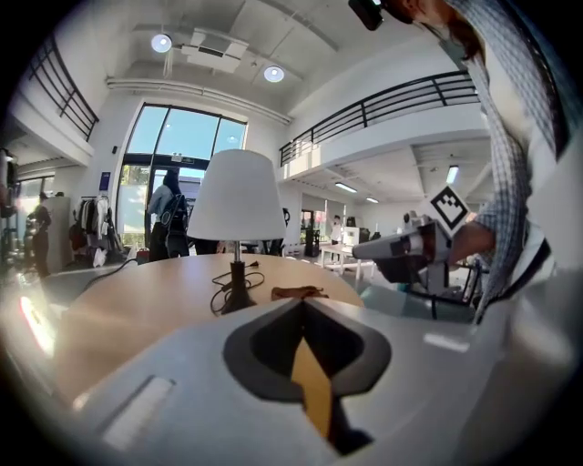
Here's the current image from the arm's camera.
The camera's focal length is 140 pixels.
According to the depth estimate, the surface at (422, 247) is 15.1 cm from the camera.
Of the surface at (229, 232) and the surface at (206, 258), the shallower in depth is the surface at (229, 232).
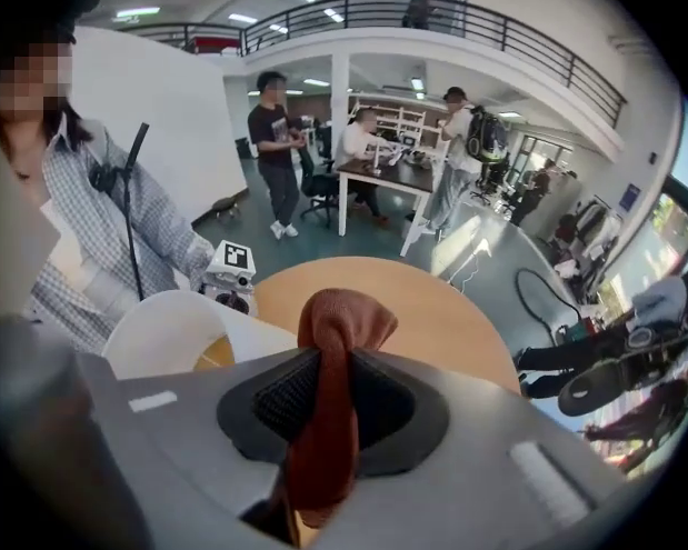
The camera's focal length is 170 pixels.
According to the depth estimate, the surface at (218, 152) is 161.8 cm from the camera.
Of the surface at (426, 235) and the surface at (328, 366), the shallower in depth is the surface at (328, 366).
